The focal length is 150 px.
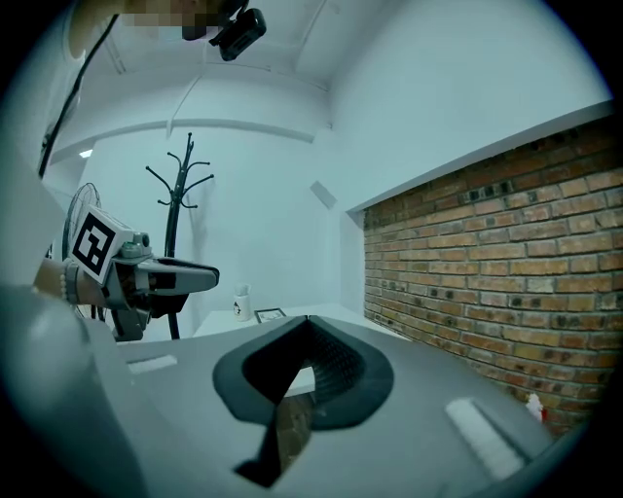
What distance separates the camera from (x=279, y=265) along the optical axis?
0.909 metres

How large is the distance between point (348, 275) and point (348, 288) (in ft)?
0.270

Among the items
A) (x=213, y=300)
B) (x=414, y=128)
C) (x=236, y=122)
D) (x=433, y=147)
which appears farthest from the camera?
(x=236, y=122)

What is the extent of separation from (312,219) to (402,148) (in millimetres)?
679

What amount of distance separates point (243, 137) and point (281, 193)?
0.538m

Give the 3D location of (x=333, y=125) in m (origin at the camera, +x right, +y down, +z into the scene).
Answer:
(0.194, -1.036, 1.047)

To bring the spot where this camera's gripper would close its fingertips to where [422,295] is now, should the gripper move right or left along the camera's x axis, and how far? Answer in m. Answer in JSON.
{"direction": "right", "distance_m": 0.527}

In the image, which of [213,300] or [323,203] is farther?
[323,203]

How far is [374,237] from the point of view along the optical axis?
0.884 m

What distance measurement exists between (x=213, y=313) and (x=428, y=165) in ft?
3.817

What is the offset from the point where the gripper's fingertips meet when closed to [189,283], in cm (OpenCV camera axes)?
(-14.0, -0.8, 4.0)

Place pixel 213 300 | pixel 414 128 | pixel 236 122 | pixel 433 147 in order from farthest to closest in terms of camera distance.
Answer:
pixel 236 122 > pixel 213 300 > pixel 414 128 > pixel 433 147

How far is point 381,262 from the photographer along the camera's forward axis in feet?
2.701

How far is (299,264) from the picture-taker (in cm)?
95.3

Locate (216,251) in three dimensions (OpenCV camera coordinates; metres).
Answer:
(-0.557, 0.028, 0.785)

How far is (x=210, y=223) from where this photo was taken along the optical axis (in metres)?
0.784

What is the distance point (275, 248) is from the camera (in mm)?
909

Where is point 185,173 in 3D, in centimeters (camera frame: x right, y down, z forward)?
(-63.9, -37.3, 57.0)

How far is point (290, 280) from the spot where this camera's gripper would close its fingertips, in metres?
0.843

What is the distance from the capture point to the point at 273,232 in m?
0.911

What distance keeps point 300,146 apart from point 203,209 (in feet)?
2.777

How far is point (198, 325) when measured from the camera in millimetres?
695

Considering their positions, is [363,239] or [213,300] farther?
[363,239]

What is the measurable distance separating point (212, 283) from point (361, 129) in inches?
41.69

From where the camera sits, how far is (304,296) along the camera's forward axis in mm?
945

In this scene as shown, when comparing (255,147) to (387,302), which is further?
(255,147)

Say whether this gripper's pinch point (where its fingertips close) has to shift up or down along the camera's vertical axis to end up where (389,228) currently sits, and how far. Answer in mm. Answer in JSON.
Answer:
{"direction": "up", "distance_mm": 159}
